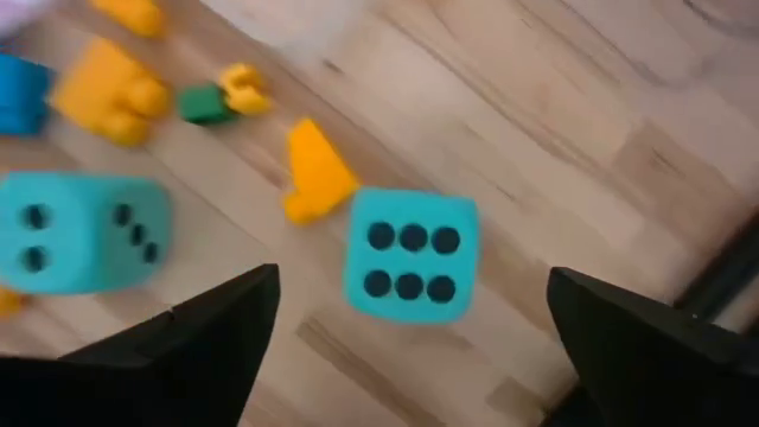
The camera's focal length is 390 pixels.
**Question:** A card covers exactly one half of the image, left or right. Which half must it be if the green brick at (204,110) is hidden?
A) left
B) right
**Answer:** A

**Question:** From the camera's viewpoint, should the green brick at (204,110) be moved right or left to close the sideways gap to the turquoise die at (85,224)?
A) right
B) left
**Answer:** B

